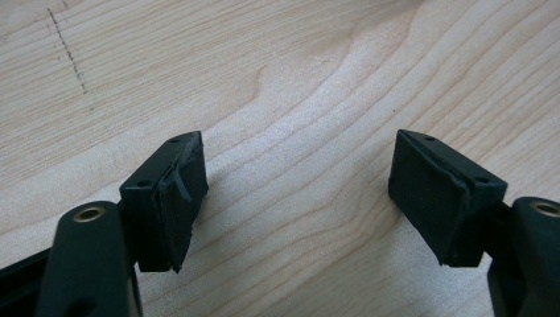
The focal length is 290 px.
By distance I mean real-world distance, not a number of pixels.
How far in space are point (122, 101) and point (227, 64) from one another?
1.91 inches

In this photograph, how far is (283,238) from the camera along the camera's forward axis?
98 millimetres

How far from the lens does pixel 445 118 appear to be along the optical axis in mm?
120

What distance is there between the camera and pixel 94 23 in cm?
14.3

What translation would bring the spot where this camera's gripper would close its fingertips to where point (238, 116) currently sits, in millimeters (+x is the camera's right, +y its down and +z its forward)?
(-22, -13, 12)

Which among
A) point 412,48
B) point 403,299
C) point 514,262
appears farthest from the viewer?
point 412,48

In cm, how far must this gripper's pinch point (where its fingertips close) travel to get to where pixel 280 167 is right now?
0.9

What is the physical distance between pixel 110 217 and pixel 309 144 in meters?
0.073

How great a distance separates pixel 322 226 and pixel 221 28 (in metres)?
0.107

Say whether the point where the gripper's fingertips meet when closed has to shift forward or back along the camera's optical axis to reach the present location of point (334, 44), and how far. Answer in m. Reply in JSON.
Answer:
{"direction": "forward", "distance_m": 0.030}

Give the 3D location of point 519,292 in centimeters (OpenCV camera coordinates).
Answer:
(4.9, 2.8, 5.9)

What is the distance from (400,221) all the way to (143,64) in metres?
0.128

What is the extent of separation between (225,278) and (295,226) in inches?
1.12

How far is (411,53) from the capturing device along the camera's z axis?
0.445 ft

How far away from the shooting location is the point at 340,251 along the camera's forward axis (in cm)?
9.7

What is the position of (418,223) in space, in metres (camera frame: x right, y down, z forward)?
(0.039, 0.019, 0.082)

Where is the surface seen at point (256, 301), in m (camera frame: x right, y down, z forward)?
(-0.007, 0.045, 0.090)

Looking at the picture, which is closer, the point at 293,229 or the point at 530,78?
the point at 293,229

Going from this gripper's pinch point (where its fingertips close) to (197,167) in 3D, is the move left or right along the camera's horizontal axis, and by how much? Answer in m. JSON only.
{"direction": "left", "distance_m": 0.030}

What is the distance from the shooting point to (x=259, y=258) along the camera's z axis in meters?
0.095

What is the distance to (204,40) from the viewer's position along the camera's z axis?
13.8 cm

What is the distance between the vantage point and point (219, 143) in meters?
0.114

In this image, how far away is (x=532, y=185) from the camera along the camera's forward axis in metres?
0.108

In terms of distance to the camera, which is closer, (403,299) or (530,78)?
(403,299)

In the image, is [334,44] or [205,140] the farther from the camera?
[334,44]

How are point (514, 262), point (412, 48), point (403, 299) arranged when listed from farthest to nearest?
point (412, 48)
point (403, 299)
point (514, 262)

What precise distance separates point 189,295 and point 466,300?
0.289 ft
